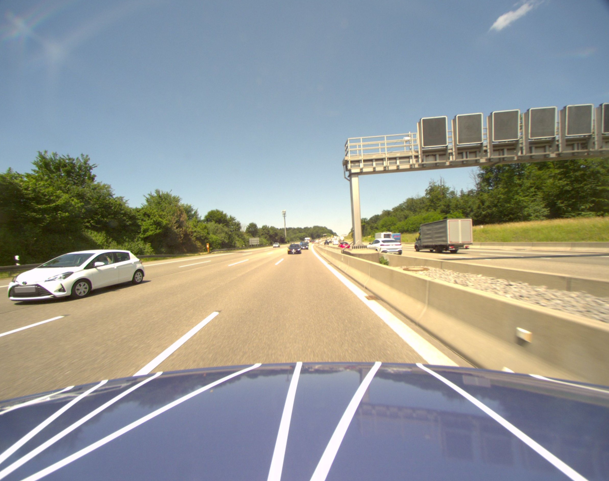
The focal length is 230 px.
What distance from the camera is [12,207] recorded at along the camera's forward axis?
62.6 ft

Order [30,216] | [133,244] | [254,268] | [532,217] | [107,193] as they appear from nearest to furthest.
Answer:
[254,268]
[30,216]
[133,244]
[107,193]
[532,217]

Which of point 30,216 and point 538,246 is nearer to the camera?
point 30,216

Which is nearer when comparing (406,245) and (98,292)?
(98,292)

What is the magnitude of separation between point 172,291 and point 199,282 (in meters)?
1.80

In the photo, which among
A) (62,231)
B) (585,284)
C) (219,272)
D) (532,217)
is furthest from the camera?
(532,217)

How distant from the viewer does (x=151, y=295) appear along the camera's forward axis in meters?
7.84

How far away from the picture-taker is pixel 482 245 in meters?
19.7

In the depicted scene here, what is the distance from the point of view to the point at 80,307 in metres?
6.57

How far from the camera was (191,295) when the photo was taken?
7.76 metres

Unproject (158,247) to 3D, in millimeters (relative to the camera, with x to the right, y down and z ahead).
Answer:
(-23723, 1098, 37412)

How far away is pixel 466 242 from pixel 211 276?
65.8 ft

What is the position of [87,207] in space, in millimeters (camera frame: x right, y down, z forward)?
(-25333, -3829, 26711)

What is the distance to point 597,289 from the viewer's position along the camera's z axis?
22.9 feet

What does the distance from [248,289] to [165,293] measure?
2880 millimetres

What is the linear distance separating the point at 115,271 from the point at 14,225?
72.0 feet

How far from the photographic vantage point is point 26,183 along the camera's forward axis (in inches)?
811

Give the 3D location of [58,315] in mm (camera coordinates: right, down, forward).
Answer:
(-6332, 1923, 5816)

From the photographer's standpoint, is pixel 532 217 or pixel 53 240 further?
pixel 532 217

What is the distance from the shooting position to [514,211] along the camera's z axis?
184 ft

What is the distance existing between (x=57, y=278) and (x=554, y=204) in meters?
86.1

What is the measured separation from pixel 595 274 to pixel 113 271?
1849 cm

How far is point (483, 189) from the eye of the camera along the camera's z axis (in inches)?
2826
